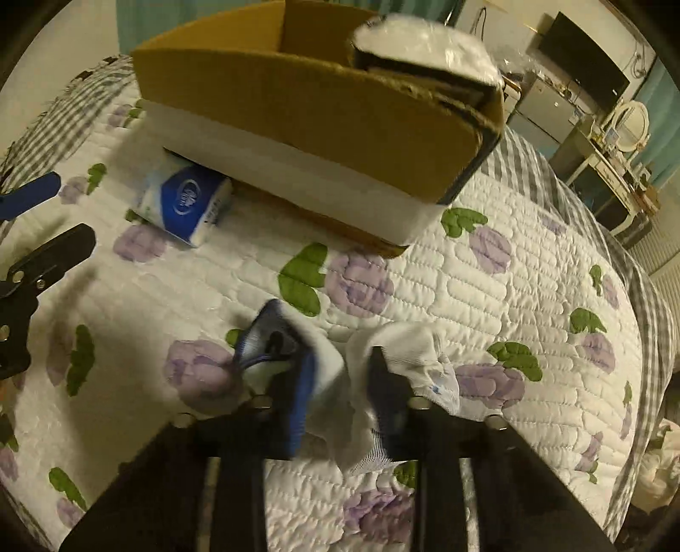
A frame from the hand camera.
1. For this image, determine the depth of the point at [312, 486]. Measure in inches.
Roughly 4.3 inches.
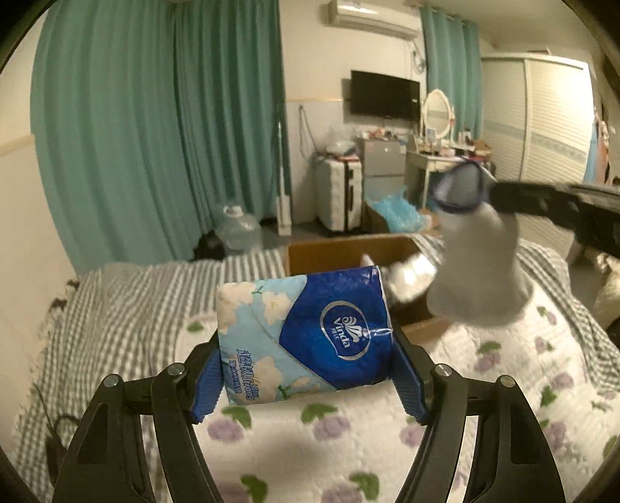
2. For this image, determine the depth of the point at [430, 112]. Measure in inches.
Roughly 73.3 inches.
